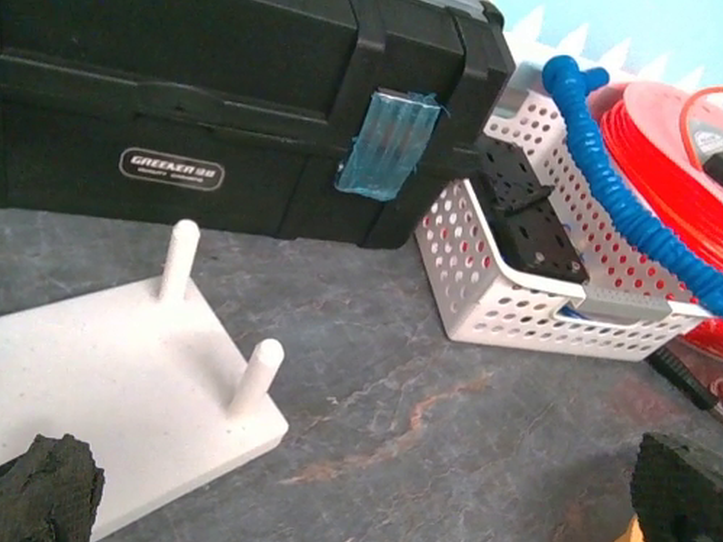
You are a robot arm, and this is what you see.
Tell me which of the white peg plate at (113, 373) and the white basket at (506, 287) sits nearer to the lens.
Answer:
the white peg plate
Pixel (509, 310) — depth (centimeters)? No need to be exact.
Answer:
38 cm
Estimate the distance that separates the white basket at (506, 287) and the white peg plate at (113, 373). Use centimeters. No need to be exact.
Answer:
24 cm
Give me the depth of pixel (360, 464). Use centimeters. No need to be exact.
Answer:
31 cm
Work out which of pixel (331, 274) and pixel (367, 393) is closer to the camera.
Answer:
pixel (367, 393)
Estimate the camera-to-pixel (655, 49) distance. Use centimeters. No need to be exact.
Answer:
61 cm
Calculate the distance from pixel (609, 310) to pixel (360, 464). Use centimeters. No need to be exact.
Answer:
20 cm
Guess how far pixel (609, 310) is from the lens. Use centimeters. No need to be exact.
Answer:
38 cm
